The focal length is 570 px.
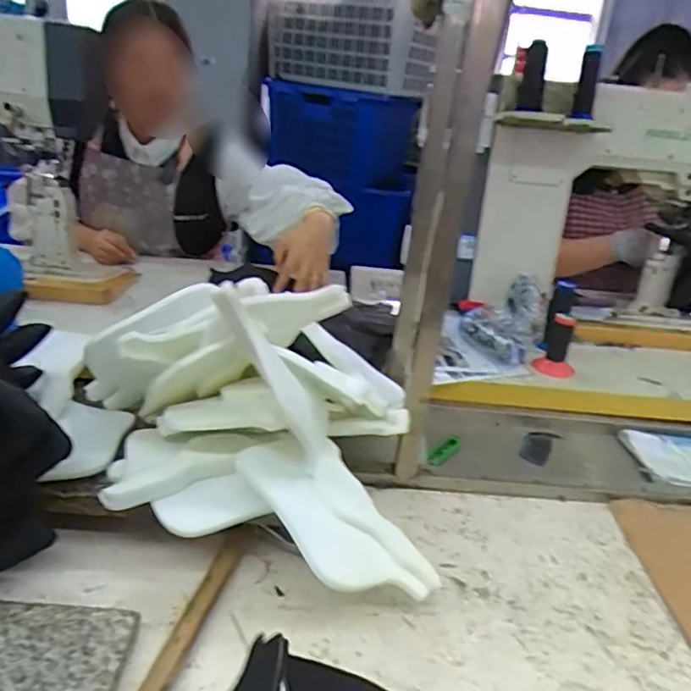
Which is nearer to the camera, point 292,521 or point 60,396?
point 292,521

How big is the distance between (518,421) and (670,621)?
0.353m

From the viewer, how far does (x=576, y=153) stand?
39.49 inches

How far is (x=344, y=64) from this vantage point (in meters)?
2.331

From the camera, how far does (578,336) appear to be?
1053 millimetres

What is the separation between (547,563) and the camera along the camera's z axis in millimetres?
622

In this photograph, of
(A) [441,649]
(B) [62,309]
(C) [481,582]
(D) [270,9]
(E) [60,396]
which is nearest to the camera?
(A) [441,649]

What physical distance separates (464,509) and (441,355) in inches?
12.26

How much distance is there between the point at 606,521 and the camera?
0.686 meters

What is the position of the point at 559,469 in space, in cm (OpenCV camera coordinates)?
(30.2, 17.5, 81.0)

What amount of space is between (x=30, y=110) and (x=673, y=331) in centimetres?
123.2

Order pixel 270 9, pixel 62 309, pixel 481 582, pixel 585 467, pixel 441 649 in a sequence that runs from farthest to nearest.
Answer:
pixel 270 9 → pixel 62 309 → pixel 585 467 → pixel 481 582 → pixel 441 649

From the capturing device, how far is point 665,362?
1002mm

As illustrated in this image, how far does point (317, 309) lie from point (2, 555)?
0.371 metres

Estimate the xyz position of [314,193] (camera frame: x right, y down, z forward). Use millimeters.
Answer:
(-60, -293, 1105)

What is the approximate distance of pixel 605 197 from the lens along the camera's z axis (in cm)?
134.3

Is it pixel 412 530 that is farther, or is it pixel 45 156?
pixel 45 156

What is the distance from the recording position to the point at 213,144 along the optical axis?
1.223 meters

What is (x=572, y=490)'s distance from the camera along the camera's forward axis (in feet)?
2.379

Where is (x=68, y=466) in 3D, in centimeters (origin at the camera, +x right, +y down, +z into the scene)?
(-27.5, 12.0, 57.0)

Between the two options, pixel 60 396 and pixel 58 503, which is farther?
pixel 60 396

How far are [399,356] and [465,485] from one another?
0.222 m

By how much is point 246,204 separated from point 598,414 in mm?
808
